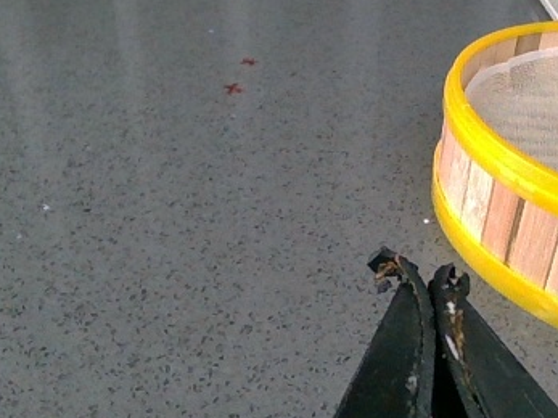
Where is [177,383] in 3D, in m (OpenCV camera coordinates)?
(-0.037, 0.064, 0.249)

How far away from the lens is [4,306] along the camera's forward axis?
0.286m

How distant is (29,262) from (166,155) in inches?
4.10

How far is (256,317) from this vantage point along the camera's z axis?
0.901ft

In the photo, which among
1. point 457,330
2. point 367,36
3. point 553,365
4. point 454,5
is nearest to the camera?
point 457,330

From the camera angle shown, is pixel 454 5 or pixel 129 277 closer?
pixel 129 277

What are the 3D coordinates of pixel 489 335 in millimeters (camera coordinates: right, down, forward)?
(27, 16, 82)

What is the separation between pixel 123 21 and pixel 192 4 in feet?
0.245

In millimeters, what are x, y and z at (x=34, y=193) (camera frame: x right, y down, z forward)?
(-127, -9, 353)

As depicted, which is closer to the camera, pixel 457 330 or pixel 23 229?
pixel 457 330

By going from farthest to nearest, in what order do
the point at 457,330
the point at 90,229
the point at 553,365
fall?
the point at 90,229 → the point at 553,365 → the point at 457,330

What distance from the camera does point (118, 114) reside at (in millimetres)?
425

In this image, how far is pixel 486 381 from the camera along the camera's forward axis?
0.074 meters

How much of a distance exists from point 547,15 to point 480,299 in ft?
1.428

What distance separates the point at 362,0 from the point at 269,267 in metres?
0.418

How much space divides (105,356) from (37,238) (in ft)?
0.291

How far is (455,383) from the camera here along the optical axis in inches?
3.02

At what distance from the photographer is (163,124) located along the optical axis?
1.358 ft

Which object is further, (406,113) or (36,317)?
(406,113)

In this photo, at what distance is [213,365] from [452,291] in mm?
178

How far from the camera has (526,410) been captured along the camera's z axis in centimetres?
6.9

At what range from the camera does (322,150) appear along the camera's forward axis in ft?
1.261

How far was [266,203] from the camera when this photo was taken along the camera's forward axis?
13.41 inches
